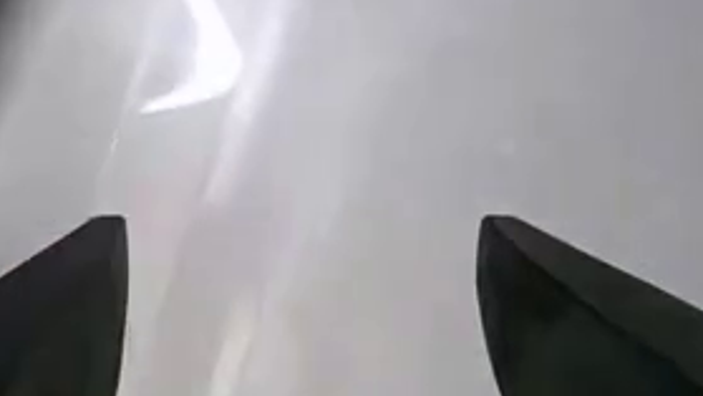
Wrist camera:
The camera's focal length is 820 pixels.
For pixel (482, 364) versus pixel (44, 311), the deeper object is pixel (482, 364).
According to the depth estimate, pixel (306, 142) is 373 millimeters from the camera.
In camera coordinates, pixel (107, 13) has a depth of 341 millimeters.
